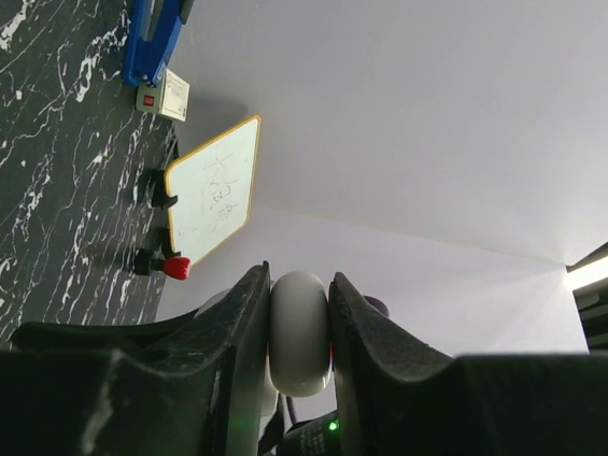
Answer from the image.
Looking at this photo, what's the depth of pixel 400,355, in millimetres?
75 millimetres
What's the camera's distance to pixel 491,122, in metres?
0.677 metres
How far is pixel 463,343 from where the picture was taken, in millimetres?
924 millimetres
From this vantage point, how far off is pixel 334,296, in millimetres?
120 millimetres
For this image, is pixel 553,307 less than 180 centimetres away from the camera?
yes
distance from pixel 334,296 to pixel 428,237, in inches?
37.5 inches
